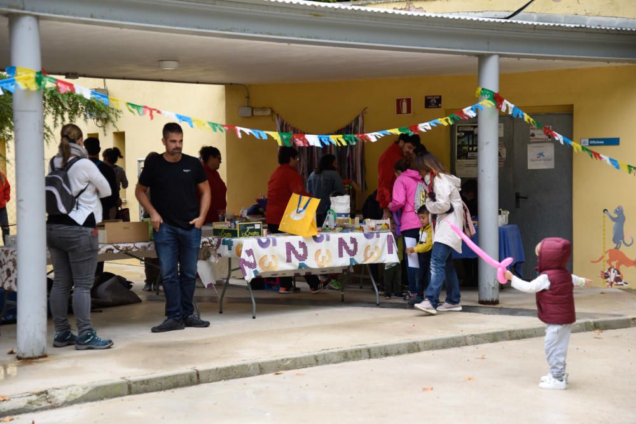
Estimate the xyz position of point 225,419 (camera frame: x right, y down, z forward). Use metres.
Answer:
(-0.63, 1.41, 6.06)

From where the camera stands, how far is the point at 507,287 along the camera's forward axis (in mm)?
12602

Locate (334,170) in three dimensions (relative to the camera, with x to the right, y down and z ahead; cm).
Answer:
(24, -59, 1273)

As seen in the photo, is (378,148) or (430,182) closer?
(430,182)

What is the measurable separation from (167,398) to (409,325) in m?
3.41

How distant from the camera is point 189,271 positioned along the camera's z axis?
925 cm

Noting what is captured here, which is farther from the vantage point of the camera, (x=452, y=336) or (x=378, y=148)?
(x=378, y=148)

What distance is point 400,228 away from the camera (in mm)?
11047

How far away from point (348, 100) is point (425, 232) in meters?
4.15

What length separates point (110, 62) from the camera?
11406 mm

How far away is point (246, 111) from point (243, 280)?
2.85m

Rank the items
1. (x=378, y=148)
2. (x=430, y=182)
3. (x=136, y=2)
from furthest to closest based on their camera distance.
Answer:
(x=378, y=148) → (x=430, y=182) → (x=136, y=2)

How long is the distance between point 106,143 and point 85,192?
10.9 meters

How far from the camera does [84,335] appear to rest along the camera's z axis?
817cm

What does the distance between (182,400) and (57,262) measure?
85.9 inches

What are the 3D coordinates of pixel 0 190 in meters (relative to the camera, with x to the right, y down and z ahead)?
(-4.59, -0.31, 12.86)

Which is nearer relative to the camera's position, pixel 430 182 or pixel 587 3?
pixel 430 182

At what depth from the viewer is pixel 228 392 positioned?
6.89 m

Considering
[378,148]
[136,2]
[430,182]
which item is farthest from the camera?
[378,148]

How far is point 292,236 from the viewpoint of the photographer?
1004 centimetres

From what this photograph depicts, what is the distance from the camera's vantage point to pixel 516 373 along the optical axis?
7398 mm

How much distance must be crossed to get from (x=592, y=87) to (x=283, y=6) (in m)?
5.51

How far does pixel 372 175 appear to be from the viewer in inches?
543
